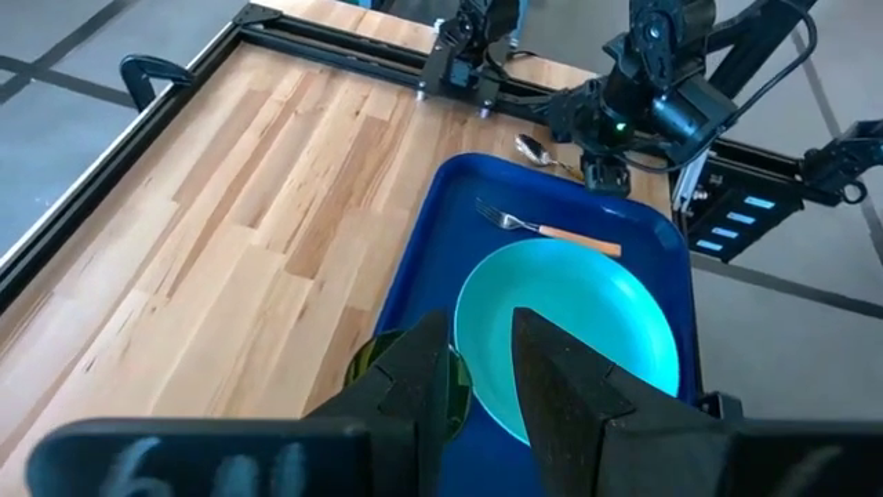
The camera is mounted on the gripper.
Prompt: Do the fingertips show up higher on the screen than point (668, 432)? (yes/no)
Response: Yes.

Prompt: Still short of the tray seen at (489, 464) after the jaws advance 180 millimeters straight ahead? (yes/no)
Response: Yes.

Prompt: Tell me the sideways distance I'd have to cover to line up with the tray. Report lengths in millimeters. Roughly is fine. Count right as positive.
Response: 33

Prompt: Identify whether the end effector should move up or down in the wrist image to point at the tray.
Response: down

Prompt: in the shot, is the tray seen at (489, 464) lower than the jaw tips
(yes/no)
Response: Yes.

